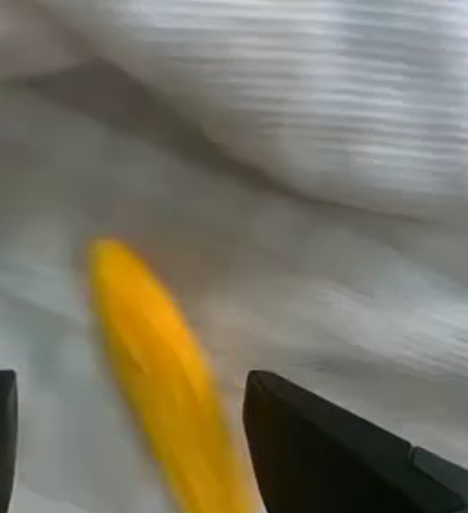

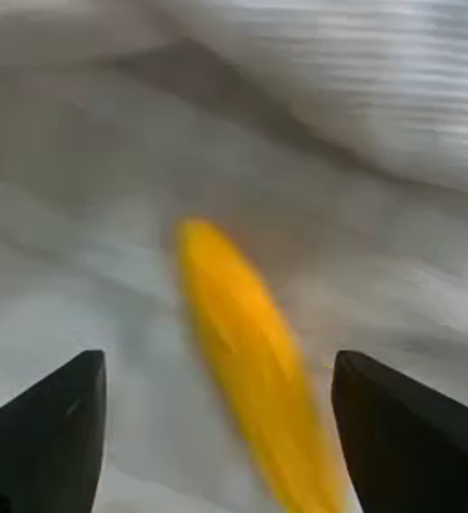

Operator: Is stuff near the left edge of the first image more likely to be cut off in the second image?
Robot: no
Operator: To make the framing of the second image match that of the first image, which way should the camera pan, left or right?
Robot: right
